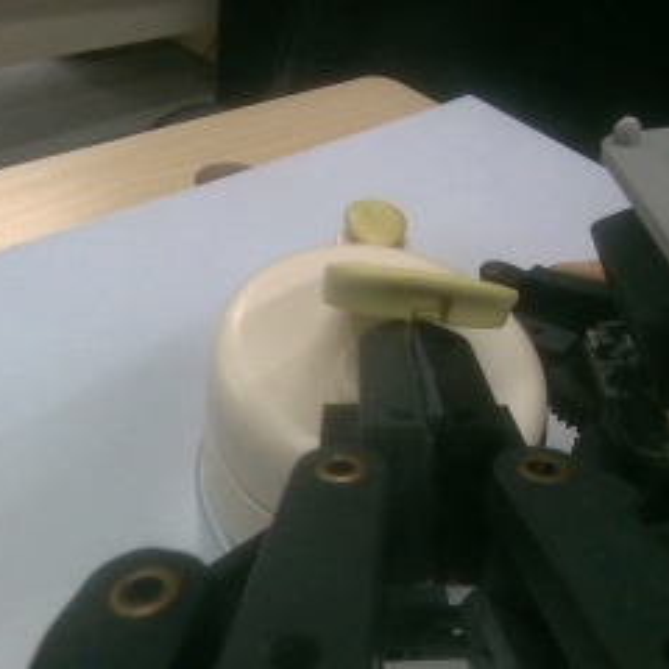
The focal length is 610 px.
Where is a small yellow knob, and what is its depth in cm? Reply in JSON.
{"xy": [372, 221], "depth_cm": 17.5}
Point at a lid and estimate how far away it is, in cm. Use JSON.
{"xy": [280, 341], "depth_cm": 12.8}
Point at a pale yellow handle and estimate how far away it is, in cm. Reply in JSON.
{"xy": [413, 294], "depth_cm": 10.1}
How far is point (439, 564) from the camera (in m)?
0.081
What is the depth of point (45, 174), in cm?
38.7
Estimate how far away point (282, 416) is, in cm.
11.5
